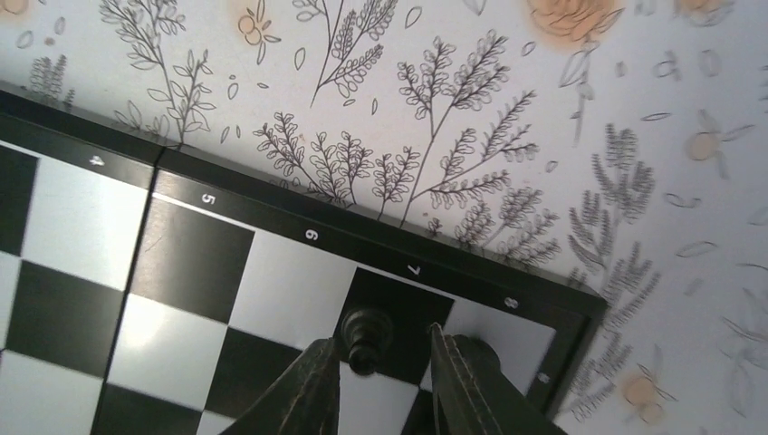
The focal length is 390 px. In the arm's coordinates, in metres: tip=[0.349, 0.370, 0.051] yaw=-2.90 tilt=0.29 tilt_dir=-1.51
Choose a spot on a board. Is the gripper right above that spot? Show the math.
Board: at (182, 271)
Spot straight below the gripper: (390, 322)
Gap right in the image: about -0.062 m
Gap up in the image: about 0.016 m
Image right, in the arm's axes = (cos(yaw), sin(yaw)) = (cos(-2.90), sin(-2.90)) = (-0.971, -0.239)
Image up, in the arm's axes = (-sin(yaw), cos(yaw)) = (0.239, -0.971)
Move = gap right * image right + gap up * image up = -0.062 * (-0.971, -0.239) + 0.016 * (0.239, -0.971) = (0.064, -0.001) m
New position = tip + move = (0.349, 0.370) + (0.064, -0.001) = (0.413, 0.369) m
Length of the move = sqrt(0.064^2 + (-0.001)^2) = 0.064 m
Lined up (within 0.02 m)? 0.064 >= 0.02, so no
